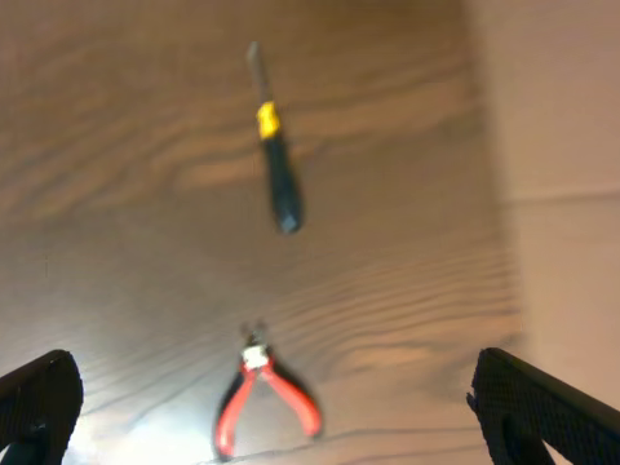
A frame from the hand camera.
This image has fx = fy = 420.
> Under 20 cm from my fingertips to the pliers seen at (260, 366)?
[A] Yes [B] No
B
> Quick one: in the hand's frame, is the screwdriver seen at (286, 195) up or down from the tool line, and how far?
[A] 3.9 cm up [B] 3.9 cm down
B
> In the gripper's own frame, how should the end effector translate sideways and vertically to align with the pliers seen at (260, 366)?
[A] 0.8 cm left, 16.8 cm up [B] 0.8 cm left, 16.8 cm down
B
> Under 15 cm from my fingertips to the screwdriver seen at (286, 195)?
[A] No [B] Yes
A
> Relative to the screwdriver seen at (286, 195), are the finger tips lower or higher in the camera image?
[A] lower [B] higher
A
